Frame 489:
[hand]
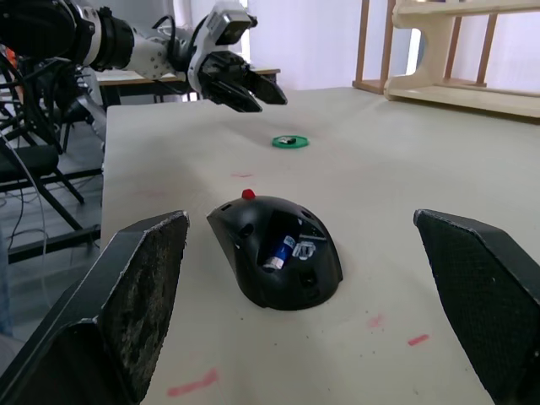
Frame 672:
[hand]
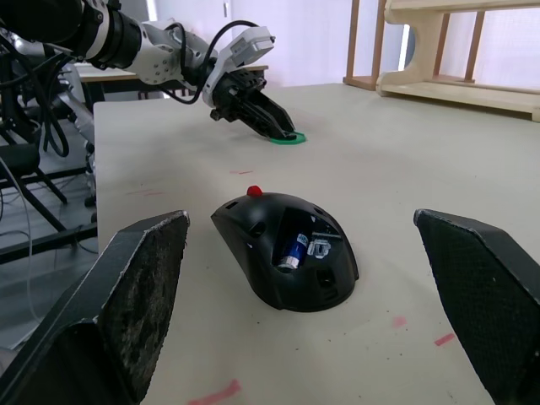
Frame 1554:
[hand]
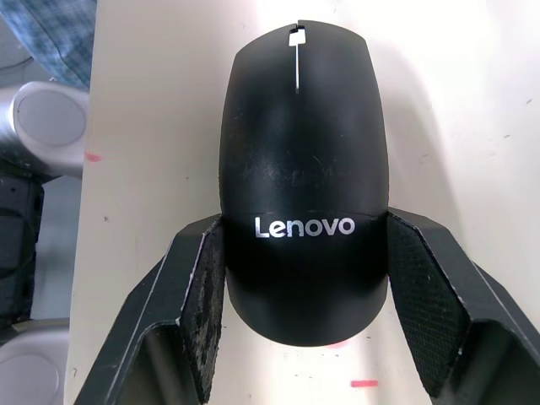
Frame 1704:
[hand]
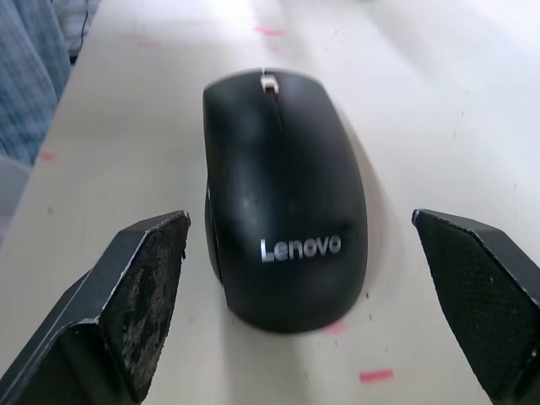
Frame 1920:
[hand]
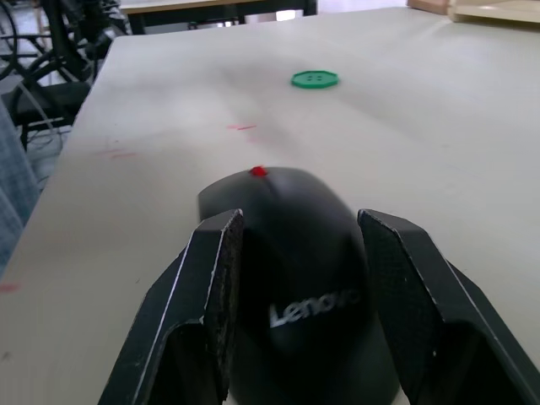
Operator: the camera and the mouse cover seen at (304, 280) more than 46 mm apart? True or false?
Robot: true
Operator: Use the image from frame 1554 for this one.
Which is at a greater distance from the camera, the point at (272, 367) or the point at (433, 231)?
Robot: the point at (272, 367)
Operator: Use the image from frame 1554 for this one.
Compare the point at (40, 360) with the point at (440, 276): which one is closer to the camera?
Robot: the point at (440, 276)
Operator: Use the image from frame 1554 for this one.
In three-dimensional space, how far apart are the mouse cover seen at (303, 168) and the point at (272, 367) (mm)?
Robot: 98 mm
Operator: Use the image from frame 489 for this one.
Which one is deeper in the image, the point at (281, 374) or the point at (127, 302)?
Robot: the point at (281, 374)
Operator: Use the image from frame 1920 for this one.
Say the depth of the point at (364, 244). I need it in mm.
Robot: 98 mm
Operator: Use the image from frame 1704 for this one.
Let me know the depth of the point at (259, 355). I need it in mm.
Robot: 112 mm
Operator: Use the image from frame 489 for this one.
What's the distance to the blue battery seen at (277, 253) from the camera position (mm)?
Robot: 181 mm
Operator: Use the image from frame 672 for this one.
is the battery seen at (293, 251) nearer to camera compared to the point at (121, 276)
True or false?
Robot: false
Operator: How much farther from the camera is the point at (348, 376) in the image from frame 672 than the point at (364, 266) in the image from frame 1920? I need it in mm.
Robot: 43 mm
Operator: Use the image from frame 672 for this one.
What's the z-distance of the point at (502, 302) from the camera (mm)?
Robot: 66 mm
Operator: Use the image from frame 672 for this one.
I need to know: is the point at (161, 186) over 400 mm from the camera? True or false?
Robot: false
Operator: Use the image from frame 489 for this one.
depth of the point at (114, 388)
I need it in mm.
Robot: 60 mm
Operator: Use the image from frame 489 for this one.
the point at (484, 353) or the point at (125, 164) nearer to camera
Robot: the point at (484, 353)
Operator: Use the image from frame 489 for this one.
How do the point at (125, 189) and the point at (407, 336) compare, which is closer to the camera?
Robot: the point at (407, 336)
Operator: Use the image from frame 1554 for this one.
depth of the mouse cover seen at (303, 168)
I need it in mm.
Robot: 86 mm
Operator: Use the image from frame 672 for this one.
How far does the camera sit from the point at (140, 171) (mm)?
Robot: 351 mm
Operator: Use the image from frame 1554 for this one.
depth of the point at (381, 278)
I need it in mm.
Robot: 92 mm
